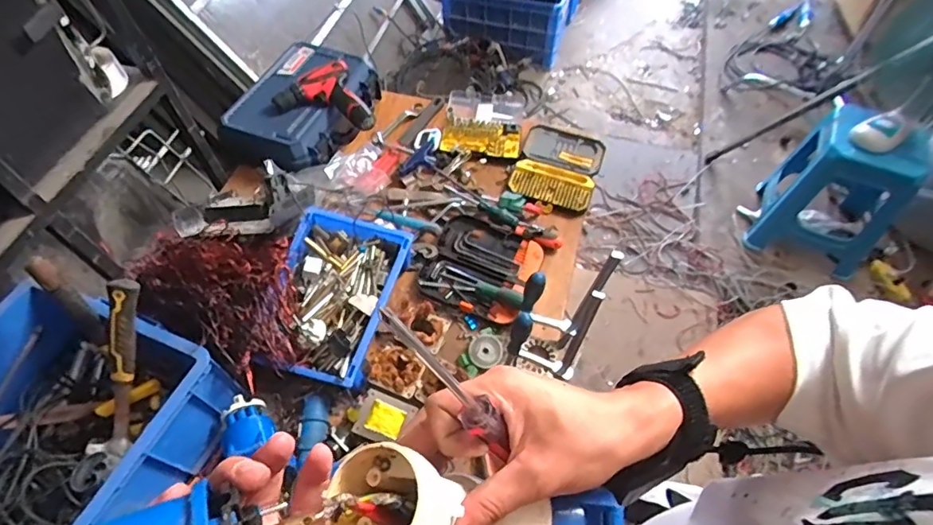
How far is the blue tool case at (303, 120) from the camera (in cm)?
117.4
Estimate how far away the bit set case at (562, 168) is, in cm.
115.8
